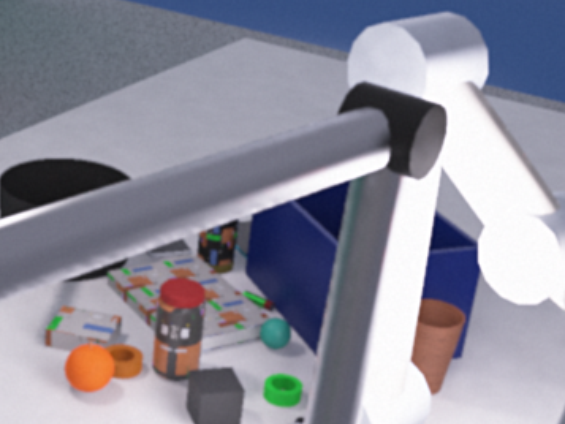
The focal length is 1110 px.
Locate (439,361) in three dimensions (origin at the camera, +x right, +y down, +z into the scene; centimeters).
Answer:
(19.9, 19.0, 140.4)

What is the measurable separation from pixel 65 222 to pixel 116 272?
0.91 meters

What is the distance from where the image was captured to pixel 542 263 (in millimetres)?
1075

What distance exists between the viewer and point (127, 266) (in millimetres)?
1664

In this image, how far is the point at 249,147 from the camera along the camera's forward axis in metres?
0.80

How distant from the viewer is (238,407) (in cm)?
129.9

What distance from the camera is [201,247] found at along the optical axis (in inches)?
65.70

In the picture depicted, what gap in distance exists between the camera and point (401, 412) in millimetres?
1182

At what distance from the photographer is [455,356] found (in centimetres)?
152.5

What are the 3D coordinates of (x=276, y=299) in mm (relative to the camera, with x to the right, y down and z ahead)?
(-9, 127, 1592)

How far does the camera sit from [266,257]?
1612 mm
